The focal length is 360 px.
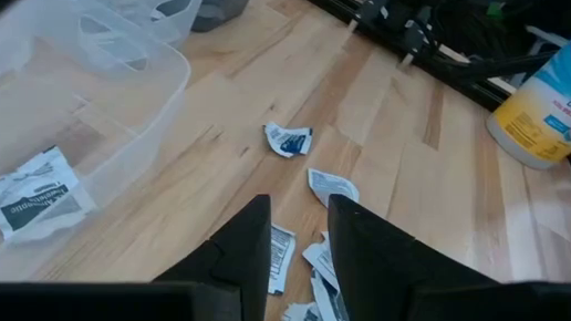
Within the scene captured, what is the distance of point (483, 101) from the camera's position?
59.0 centimetres

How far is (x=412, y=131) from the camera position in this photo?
44.8 centimetres

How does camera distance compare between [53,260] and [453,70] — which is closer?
[53,260]

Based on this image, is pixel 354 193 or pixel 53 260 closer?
pixel 53 260

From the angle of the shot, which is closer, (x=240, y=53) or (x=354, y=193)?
(x=354, y=193)

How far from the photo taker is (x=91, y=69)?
0.295m

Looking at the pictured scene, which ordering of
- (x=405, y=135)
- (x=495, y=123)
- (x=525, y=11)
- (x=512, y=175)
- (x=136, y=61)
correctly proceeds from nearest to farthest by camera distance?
(x=136, y=61), (x=405, y=135), (x=512, y=175), (x=495, y=123), (x=525, y=11)

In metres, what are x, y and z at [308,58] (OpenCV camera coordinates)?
(0.029, -0.134, 0.466)

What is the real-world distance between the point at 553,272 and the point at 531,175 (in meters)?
0.171

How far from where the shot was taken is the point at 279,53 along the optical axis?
445 millimetres

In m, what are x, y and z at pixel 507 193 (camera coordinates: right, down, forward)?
(0.264, 0.039, 0.439)

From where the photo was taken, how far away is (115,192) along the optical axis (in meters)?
0.232

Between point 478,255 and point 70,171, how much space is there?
0.347 meters

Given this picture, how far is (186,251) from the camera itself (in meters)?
0.226

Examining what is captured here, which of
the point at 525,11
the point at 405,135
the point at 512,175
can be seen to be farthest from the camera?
the point at 525,11

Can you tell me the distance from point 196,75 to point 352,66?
242 millimetres

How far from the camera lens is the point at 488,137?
521 millimetres

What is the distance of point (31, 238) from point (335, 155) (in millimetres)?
254

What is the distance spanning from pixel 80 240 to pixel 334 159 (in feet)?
0.740

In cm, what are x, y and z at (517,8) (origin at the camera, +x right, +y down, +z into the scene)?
(109.0, -71.7, 170.3)

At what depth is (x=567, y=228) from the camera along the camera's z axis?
440 mm

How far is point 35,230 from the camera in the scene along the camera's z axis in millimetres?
190

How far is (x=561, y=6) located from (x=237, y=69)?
5.887 feet
